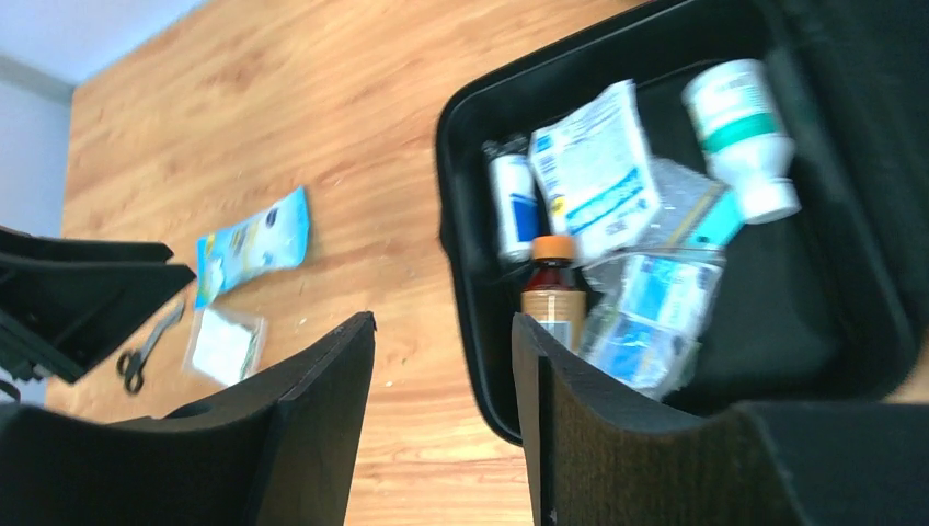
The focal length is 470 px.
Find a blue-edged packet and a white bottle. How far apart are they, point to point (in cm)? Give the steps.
Blue-edged packet: pixel (253, 249), depth ≈ 51.3 cm
White bottle: pixel (746, 145), depth ≈ 28.5 cm
Gap across the image ≈ 40.4 cm
Depth gap = 51.3 - 28.5 = 22.8 cm
Distance = √(gap across the image² + depth gap²) = √(40.4² + 22.8²) = 46.4 cm
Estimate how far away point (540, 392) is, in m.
0.095
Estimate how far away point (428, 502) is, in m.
0.394
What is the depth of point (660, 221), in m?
0.323
